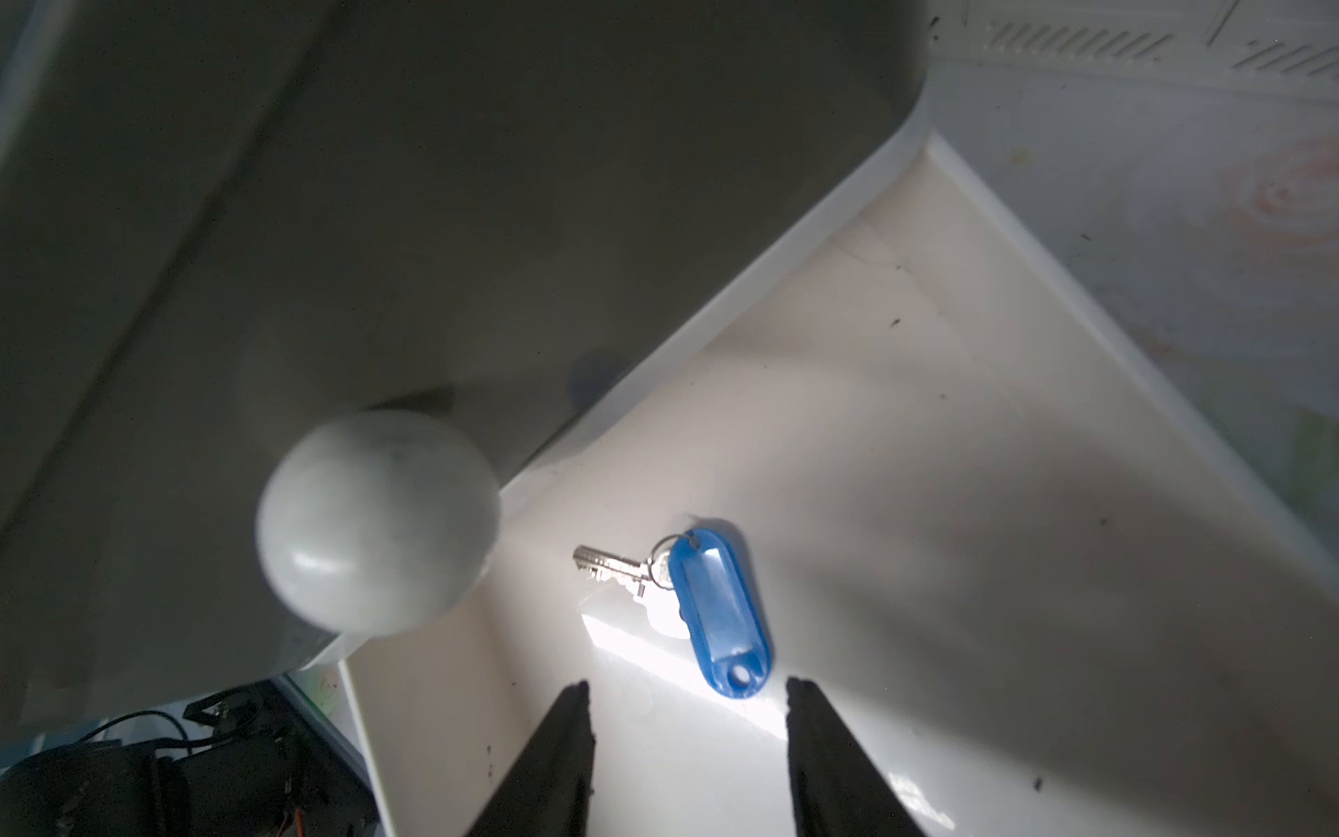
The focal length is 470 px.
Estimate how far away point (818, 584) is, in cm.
13.7
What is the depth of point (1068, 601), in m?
0.116
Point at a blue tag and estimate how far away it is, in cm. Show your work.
Position in the image: (718, 612)
Opposite edges: (687, 624), (751, 602)
Size in the image = √((751 - 687)² + (624 - 602)²) = 68 px
True size ≈ 2.1 cm
Depth = focal length × true size / size in the image = 470 × 2.1 / 68 = 14.5 cm
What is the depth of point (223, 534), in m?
0.067
